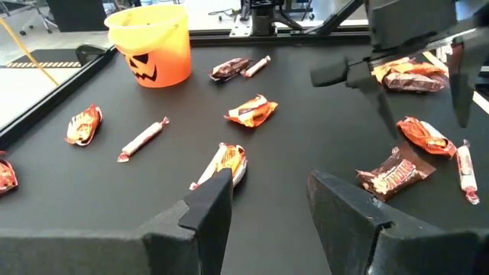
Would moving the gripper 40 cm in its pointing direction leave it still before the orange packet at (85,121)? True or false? False
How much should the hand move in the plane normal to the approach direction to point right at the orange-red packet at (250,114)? Left by 0.6 cm / down by 3.2 cm
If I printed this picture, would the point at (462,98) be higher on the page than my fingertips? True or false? True
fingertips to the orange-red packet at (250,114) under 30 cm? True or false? True
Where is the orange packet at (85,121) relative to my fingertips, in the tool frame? Left by 25.0 cm / down by 4.4 cm / forward by 25.5 cm
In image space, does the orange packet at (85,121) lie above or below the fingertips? Above
